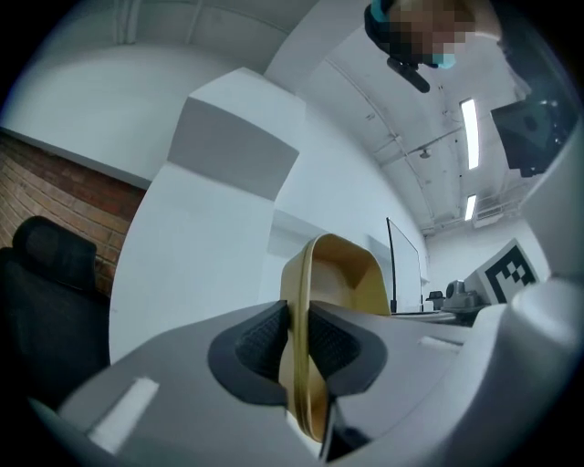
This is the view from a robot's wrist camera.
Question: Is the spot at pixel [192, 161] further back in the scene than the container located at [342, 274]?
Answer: yep

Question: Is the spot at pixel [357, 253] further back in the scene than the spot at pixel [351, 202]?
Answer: nope

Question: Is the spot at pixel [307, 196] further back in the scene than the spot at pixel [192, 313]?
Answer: yep

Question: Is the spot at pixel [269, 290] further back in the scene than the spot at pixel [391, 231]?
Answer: nope

